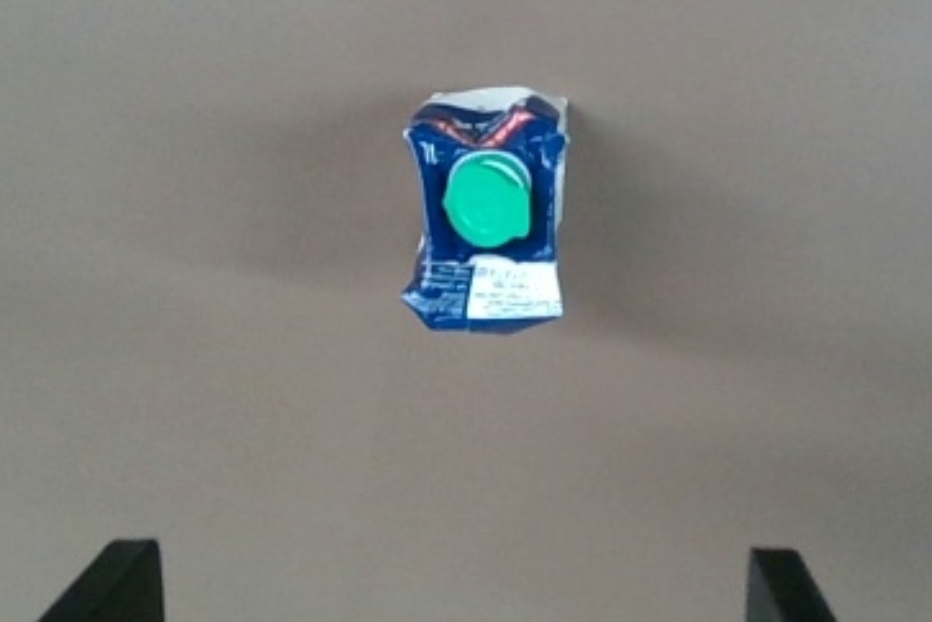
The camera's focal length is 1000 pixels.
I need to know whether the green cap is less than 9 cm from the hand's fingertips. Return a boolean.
False

